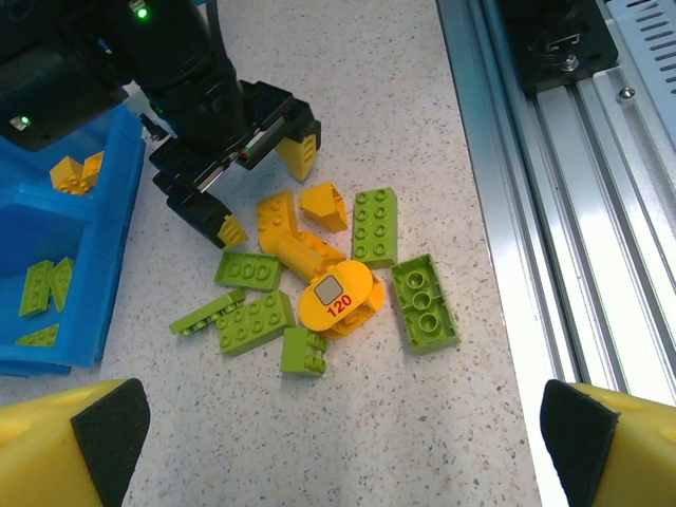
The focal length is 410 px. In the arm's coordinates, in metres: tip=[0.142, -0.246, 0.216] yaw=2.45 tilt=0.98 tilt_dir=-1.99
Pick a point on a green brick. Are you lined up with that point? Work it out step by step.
Green brick: at (374, 213)
Going straight down, the gripper lands at: (464, 436)
Offset right in the image ≈ -0.048 m
Offset up in the image ≈ 0.164 m
Image right, in the arm's axes = (cos(yaw), sin(yaw)) = (cos(2.45), sin(2.45)) = (-0.770, 0.638)
Image up, in the arm's axes = (-sin(yaw), cos(yaw)) = (-0.638, -0.770)
Move = offset right × image right + offset up × image up = -0.048 × (-0.770, 0.638) + 0.164 × (-0.638, -0.770) = (-0.068, -0.157) m
Target = tip + move = (0.142, -0.246) + (-0.068, -0.157) = (0.074, -0.403) m
Length of the move = √((-0.068)² + (-0.157)²) = 0.171 m
Lined up (within 0.02 m)? 0.171 ≥ 0.02, so no
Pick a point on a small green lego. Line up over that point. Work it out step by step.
Small green lego: at (428, 319)
Going straight down, the gripper lands at: (464, 436)
Offset right in the image ≈ -0.014 m
Offset up in the image ≈ 0.074 m
Image right, in the arm's axes = (cos(yaw), sin(yaw)) = (cos(2.45), sin(2.45)) = (-0.770, 0.638)
Image up, in the arm's axes = (-sin(yaw), cos(yaw)) = (-0.638, -0.770)
Move = offset right × image right + offset up × image up = -0.014 × (-0.770, 0.638) + 0.074 × (-0.638, -0.770) = (-0.036, -0.066) m
Target = tip + move = (0.142, -0.246) + (-0.036, -0.066) = (0.106, -0.312) m
Length of the move = √((-0.036)² + (-0.066)²) = 0.075 m
Lined up already (within 0.02 m)? 0.075 ≥ 0.02, so no
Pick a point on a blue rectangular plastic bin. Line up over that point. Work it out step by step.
Blue rectangular plastic bin: at (50, 224)
Going straight down, the gripper lands at: (464, 436)
Offset right in the image ≈ -0.377 m
Offset up in the image ≈ 0.197 m
Image right, in the arm's axes = (cos(yaw), sin(yaw)) = (cos(2.45), sin(2.45)) = (-0.770, 0.638)
Image up, in the arm's axes = (-sin(yaw), cos(yaw)) = (-0.638, -0.770)
Move = offset right × image right + offset up × image up = -0.377 × (-0.770, 0.638) + 0.197 × (-0.638, -0.770) = (0.165, -0.392) m
Target = tip + move = (0.142, -0.246) + (0.165, -0.392) = (0.307, -0.638) m
Length of the move = √(0.165² + (-0.392)²) = 0.425 m
Lined up already (within 0.02 m)? 0.425 ≥ 0.02, so no
